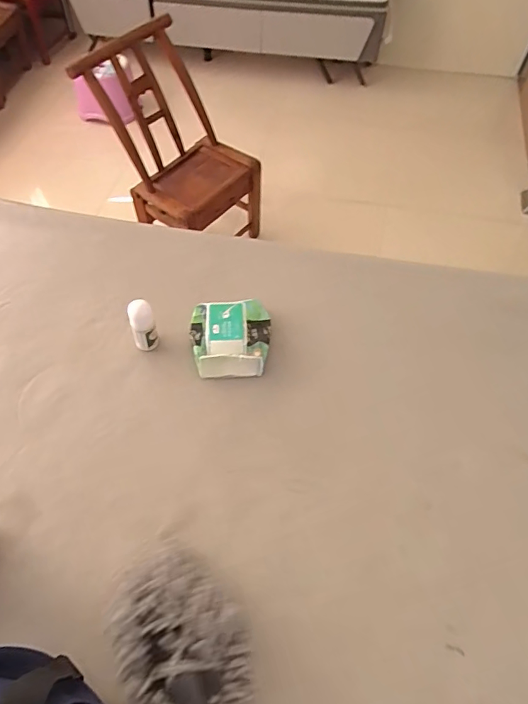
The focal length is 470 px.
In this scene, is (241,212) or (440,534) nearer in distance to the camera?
(440,534)

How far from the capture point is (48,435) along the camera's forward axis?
27.54 inches

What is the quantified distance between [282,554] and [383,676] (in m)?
0.166

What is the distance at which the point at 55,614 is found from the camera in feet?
1.835

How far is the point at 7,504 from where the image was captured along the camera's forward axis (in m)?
0.642

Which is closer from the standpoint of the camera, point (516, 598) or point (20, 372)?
point (516, 598)

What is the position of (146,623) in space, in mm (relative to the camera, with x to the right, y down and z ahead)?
(-136, 311, 536)

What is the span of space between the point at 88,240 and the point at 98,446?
17.78 inches

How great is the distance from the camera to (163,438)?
0.704 meters

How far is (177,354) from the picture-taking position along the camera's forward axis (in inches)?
31.21

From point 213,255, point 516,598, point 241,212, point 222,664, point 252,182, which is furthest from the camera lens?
point 241,212

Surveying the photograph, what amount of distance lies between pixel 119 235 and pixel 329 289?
439 mm

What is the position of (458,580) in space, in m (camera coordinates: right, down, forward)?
(0.234, 0.277, 0.596)

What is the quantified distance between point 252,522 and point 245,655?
0.504 ft

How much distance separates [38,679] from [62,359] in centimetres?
48.6

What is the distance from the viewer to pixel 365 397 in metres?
0.758

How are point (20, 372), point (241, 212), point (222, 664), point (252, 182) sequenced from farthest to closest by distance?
point (241, 212) → point (252, 182) → point (20, 372) → point (222, 664)

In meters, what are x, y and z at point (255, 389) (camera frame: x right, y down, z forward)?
(-0.016, 0.061, 0.767)

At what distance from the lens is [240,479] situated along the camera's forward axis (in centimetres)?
67.2

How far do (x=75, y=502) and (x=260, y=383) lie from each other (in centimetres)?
32.8

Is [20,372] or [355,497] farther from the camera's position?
[20,372]

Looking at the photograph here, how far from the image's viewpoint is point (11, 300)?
0.855 meters

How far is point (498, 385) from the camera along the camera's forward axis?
77.7 centimetres
